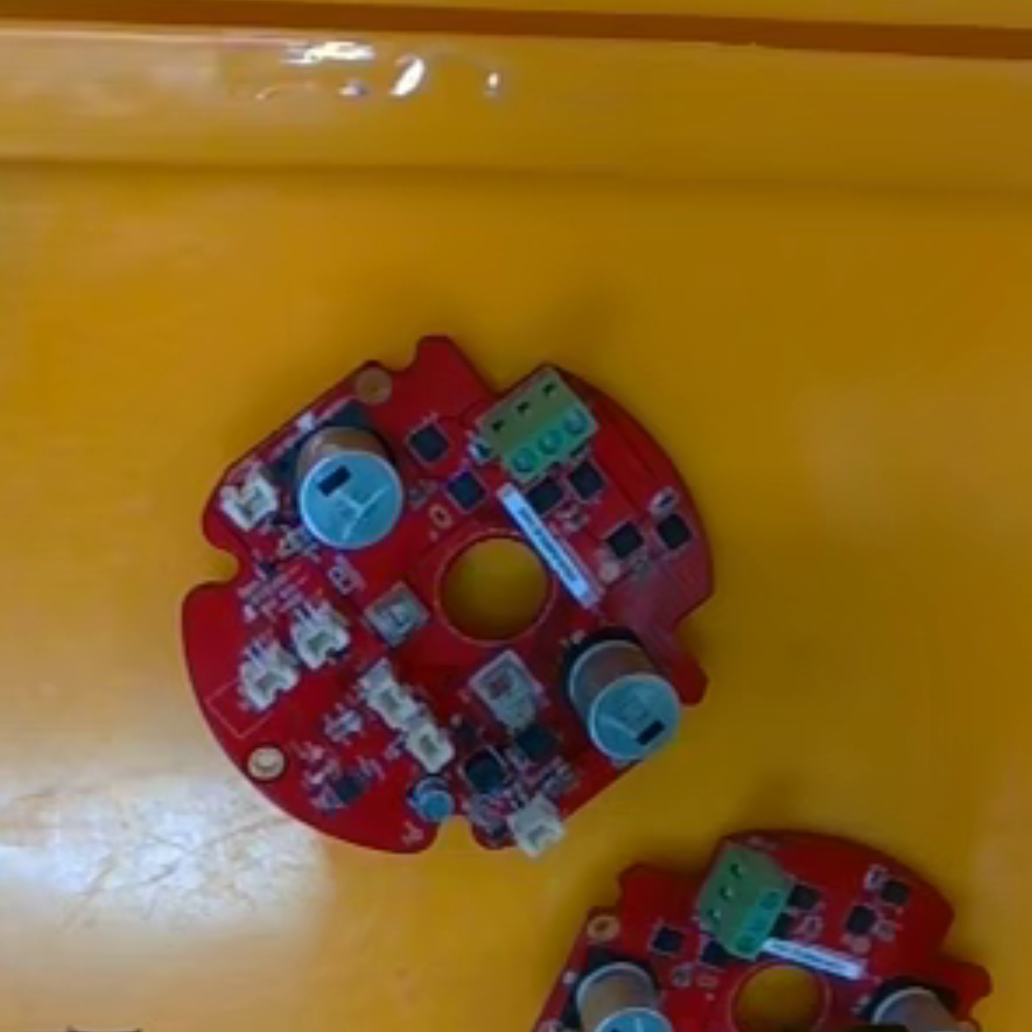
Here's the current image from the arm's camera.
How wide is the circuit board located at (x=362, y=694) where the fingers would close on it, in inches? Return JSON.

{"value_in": 3.5}

